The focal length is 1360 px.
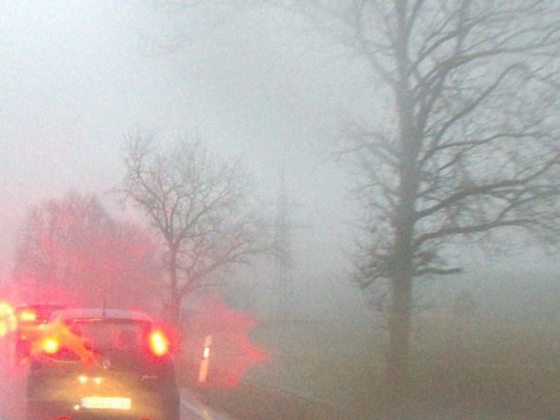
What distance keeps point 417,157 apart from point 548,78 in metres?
3.85

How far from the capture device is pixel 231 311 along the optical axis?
2677 cm

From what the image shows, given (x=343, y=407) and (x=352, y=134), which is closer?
(x=343, y=407)

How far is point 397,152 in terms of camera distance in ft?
91.7

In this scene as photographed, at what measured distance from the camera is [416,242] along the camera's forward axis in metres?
27.5

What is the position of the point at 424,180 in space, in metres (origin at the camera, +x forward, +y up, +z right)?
(27.57, 0.54, 2.80)

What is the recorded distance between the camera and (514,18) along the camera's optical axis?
26.5m

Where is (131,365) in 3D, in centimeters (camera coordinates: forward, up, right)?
(1363, -149, -149)

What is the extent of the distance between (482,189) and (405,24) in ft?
11.3

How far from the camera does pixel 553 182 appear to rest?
26.1 meters

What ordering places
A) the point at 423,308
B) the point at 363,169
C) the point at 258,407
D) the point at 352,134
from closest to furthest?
the point at 258,407
the point at 423,308
the point at 352,134
the point at 363,169

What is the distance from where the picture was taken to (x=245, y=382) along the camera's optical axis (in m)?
26.7

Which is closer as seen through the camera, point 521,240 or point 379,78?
point 521,240

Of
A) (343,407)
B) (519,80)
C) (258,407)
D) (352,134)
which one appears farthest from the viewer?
(352,134)

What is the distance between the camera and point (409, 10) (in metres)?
27.2

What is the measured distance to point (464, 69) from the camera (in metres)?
27.4

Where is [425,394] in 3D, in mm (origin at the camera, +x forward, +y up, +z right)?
(27340, -3466, 2844)

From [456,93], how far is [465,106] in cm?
33

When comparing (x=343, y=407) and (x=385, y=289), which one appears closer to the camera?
(x=343, y=407)

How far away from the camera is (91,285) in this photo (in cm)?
1376

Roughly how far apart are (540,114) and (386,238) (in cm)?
389

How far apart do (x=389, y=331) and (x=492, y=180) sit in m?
3.60

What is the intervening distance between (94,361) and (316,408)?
3.96 meters
